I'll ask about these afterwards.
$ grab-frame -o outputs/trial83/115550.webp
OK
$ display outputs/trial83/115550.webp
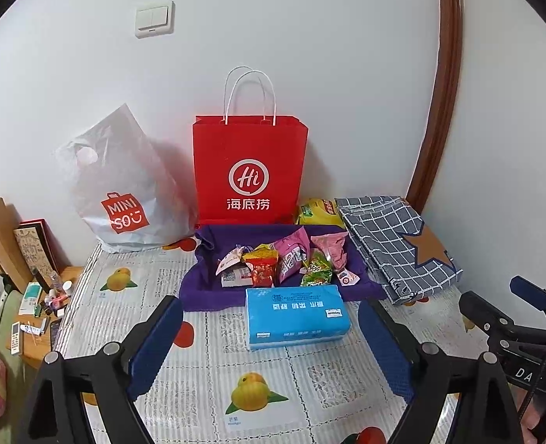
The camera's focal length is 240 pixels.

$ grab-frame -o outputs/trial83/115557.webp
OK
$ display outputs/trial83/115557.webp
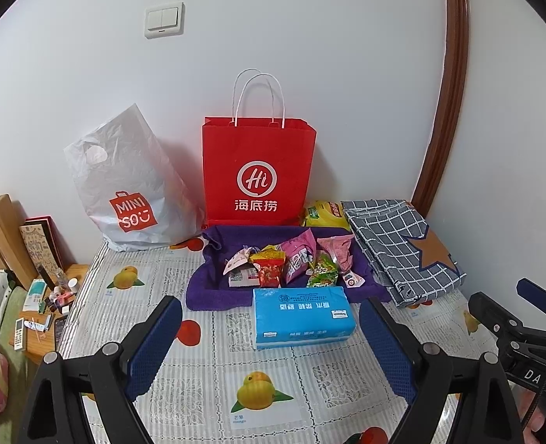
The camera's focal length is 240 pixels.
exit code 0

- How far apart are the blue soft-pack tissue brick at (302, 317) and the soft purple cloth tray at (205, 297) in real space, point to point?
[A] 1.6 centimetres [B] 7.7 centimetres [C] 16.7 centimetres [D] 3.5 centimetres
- [C]
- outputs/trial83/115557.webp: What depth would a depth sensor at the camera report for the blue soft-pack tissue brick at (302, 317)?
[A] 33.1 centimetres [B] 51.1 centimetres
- [A]
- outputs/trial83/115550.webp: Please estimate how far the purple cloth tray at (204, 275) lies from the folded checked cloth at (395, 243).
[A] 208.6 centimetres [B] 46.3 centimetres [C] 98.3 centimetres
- [B]
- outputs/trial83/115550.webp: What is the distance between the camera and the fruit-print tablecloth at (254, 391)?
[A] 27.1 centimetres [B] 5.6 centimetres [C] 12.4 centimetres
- [A]
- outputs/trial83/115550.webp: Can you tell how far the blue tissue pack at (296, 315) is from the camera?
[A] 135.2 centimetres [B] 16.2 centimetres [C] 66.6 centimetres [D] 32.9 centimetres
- [D]
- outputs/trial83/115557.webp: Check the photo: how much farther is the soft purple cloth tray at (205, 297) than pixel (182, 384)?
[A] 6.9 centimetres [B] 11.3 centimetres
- [B]
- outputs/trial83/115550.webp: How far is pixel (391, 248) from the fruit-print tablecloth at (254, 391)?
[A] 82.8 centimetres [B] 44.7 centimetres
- [B]
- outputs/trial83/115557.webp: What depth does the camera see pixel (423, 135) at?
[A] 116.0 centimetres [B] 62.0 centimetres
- [B]
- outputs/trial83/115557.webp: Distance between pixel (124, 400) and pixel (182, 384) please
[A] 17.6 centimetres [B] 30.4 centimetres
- [B]
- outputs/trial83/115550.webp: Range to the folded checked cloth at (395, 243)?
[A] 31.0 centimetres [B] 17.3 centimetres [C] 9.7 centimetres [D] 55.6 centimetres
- [D]
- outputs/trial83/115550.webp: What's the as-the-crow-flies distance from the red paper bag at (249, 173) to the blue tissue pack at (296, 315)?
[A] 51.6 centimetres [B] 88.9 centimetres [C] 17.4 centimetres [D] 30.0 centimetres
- [D]
